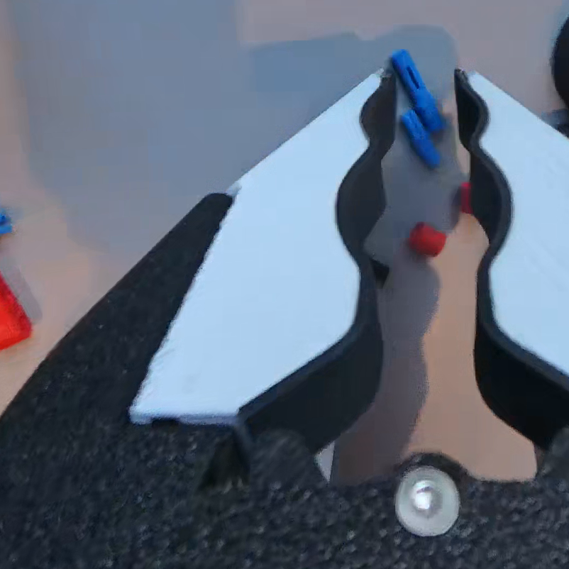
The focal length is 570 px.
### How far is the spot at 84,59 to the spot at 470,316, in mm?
125 mm

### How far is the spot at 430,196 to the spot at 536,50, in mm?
53 mm

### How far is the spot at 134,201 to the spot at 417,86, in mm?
77 mm

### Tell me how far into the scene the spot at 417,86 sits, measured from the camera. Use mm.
141 mm

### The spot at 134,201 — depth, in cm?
15.6 cm

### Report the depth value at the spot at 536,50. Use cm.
14.1 cm

